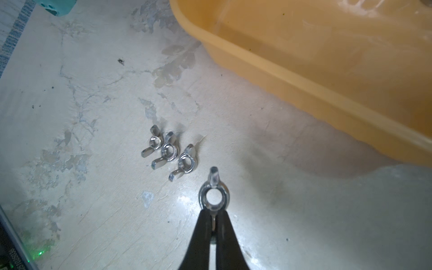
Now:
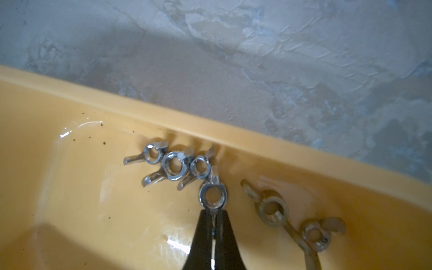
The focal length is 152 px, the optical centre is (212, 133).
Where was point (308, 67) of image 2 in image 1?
out of view
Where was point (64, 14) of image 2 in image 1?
out of view
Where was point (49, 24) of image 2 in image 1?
out of view
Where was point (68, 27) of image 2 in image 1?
out of view
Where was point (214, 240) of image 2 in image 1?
on the gripper
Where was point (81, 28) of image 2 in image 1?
out of view
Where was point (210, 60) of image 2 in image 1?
out of view
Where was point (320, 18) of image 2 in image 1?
out of view
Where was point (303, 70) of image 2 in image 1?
out of view
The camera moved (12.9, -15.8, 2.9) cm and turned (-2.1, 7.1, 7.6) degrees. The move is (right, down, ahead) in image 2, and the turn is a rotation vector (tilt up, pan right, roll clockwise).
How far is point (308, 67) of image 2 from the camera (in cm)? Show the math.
In image 1: out of view, so can't triangulate
Depth by eye ≈ 10.8 cm
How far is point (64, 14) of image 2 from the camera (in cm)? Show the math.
In image 1: out of view, so can't triangulate
Depth by eye ≈ 14.7 cm
